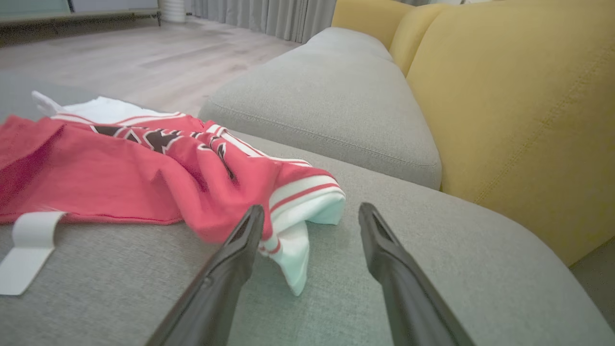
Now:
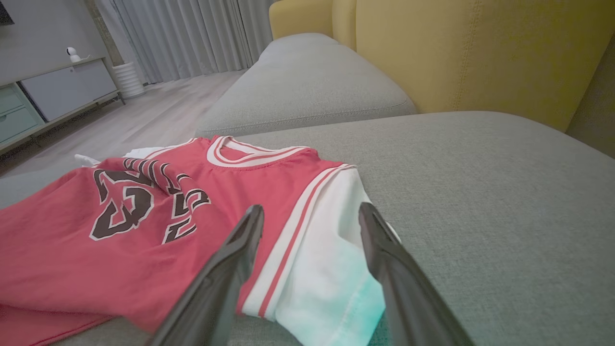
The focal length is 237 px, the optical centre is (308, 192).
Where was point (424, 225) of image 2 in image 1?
out of view
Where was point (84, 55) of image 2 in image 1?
out of view
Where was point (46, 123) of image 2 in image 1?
[71, 12]
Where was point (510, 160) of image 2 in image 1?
[526, 326]
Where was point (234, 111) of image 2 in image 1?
[255, 96]
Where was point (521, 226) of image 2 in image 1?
out of view
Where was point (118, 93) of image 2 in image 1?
[158, 12]
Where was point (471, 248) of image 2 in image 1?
out of view
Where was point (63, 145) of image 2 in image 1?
[80, 42]
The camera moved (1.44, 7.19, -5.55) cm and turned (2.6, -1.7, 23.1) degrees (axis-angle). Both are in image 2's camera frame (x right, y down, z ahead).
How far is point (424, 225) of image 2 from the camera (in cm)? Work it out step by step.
Match in image 1: out of view, so can't triangulate
Estimated depth ≈ 18.0 cm
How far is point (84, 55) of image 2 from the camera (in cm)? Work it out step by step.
Match in image 1: out of view, so can't triangulate
Estimated depth ≈ 232.2 cm
